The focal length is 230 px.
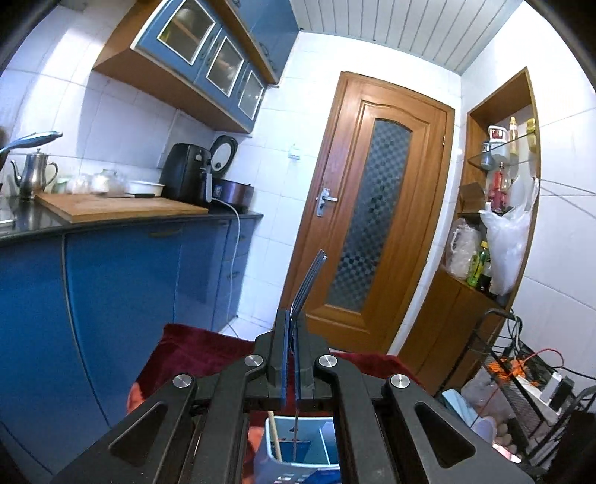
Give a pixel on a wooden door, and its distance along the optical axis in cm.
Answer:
(372,223), 137.8 cm

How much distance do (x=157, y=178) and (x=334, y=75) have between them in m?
1.36

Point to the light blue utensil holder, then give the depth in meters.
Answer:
(301, 443), 0.211 meters

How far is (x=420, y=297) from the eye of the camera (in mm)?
1365

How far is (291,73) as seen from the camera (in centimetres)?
128.9

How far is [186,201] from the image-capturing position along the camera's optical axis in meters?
0.98

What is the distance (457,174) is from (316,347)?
1615mm

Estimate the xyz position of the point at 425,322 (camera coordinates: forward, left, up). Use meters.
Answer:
(1.150, -0.778, -0.395)

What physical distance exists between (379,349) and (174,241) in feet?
4.87

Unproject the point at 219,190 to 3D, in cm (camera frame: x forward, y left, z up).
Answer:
(125.3, 42.5, 37.2)

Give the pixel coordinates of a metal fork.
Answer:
(308, 277)

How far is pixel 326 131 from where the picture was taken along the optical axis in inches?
51.93

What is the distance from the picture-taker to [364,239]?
1403mm

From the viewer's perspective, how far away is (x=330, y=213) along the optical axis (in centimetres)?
140.3

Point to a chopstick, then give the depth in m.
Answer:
(274,433), 0.179 m

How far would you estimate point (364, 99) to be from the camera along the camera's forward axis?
1227 millimetres

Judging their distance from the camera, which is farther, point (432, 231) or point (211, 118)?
point (432, 231)

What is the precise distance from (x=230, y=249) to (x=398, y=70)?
1.72 metres

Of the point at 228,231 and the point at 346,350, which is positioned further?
the point at 346,350

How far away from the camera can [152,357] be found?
332 millimetres
